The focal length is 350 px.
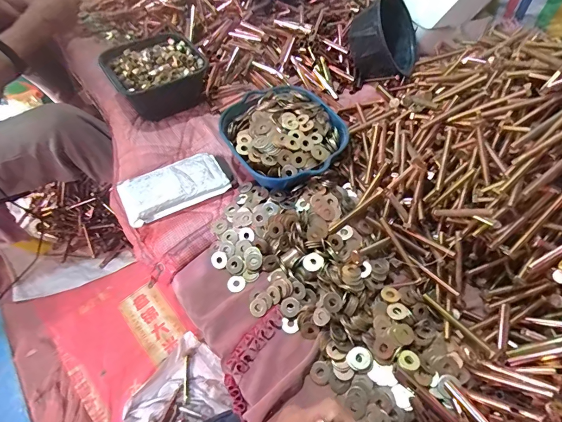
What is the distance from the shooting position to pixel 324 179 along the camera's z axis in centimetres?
57.0

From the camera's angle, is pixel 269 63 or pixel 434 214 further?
pixel 269 63

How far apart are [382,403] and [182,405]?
0.594 m

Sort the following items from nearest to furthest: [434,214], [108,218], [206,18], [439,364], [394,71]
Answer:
1. [439,364]
2. [434,214]
3. [394,71]
4. [206,18]
5. [108,218]

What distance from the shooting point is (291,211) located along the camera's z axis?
20.48 inches

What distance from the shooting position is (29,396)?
82.7 centimetres

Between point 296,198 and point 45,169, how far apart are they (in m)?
0.583

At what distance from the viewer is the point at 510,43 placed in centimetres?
54.2

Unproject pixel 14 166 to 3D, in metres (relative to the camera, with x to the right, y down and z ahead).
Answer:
(-0.547, -0.092, 0.714)

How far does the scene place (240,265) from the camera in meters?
0.513

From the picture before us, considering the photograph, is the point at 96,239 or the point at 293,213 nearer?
the point at 293,213

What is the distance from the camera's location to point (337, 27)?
756mm

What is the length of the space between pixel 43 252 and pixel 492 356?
3.576 feet

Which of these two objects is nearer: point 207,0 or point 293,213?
point 293,213

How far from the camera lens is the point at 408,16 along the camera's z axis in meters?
0.707

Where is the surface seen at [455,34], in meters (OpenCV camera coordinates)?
(0.373, -0.376, 0.741)

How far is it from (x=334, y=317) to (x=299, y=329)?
0.172 ft

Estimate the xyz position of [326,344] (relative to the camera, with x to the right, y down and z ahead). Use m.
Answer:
(0.057, 0.169, 0.440)

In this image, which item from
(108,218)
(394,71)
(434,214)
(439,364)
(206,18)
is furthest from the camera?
(108,218)

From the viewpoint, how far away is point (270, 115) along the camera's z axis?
575mm

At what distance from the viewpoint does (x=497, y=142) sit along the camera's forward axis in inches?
19.56

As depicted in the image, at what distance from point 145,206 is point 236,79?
13.44 inches

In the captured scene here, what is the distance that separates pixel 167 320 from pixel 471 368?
72.5cm
